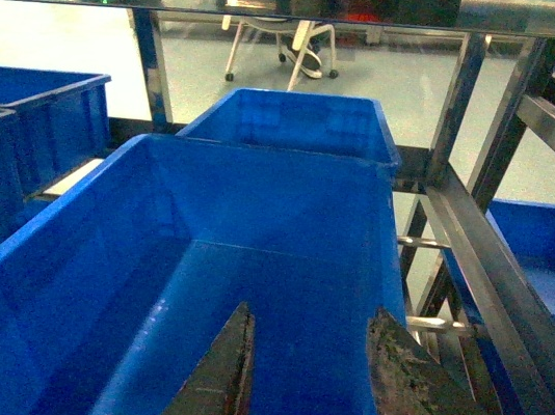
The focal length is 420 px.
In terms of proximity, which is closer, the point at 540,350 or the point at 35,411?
the point at 35,411

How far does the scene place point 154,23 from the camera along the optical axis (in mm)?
873

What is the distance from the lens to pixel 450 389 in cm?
7.1

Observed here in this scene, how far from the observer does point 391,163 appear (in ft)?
1.85

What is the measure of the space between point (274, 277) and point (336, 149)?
1.636 ft

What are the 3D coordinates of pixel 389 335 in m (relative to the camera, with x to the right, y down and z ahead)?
(0.023, 0.026, 0.085)

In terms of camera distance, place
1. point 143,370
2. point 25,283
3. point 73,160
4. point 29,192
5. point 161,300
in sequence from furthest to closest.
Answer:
1. point 73,160
2. point 29,192
3. point 161,300
4. point 143,370
5. point 25,283

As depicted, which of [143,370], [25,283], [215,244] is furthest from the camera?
[215,244]

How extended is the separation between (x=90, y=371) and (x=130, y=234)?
180mm

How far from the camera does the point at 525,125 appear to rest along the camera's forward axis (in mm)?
837

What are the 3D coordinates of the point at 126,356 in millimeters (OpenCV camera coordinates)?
(-164, 162, 442)

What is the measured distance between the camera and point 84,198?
1.390ft

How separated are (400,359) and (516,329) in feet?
1.83

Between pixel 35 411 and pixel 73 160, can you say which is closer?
pixel 35 411

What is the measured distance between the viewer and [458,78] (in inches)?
33.64

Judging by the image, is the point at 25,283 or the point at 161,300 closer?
the point at 25,283

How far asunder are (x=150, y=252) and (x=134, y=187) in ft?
0.36

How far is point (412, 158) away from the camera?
0.95m

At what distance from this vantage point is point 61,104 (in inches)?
32.75

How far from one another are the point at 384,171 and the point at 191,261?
0.29m

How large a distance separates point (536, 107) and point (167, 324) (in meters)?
0.73

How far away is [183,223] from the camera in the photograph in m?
0.61

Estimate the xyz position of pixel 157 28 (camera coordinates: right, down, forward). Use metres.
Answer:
(-0.256, -0.382, 0.893)
